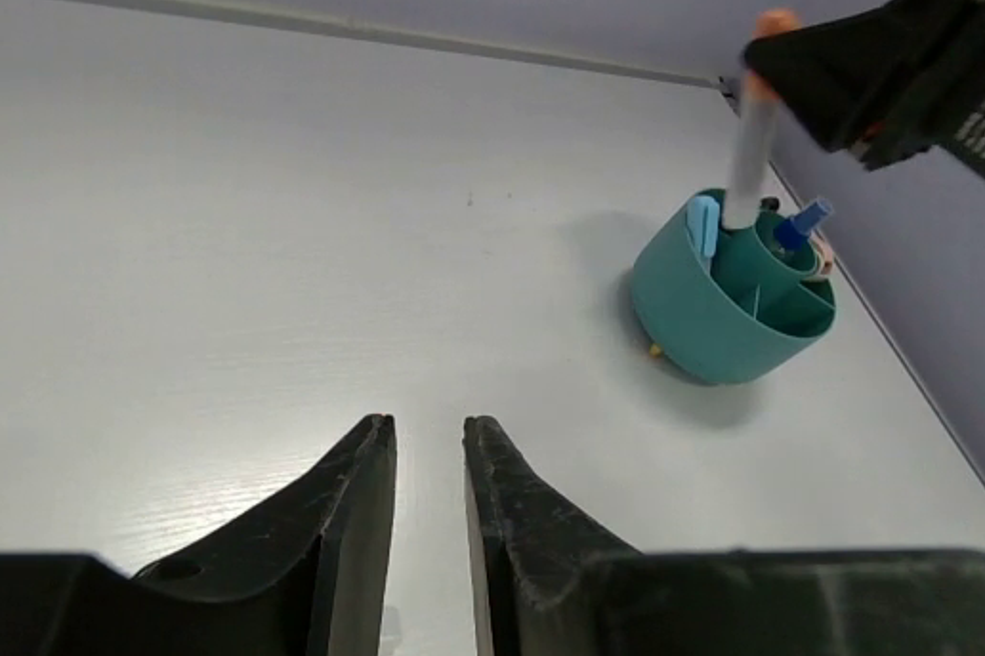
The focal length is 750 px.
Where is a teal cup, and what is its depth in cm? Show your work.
Position in the image: (732, 317)
Edge pixels: (651, 339), (777, 256)
Span in the image = √((777 − 651)² + (339 − 256)²) = 151 px
Actual span ≈ 11.0 cm
Distance from the camera = focal length × actual span ÷ span in the image = 750 × 11.0 ÷ 151 = 54.6 cm
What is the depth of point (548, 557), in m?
0.077
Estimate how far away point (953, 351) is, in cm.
78.1
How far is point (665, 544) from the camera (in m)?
0.512
